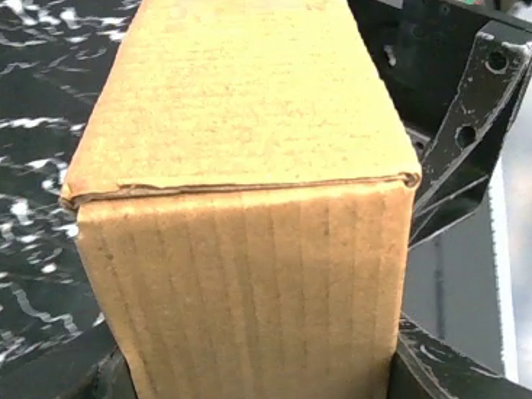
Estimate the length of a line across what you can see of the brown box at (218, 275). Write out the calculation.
Real size ≈ 4.8 cm
Edge pixels: (89, 275), (403, 275)
Size in pixels = 403 − 89 = 314 px
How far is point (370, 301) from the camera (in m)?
0.091
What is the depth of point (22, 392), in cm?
7.9
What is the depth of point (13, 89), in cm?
48.6
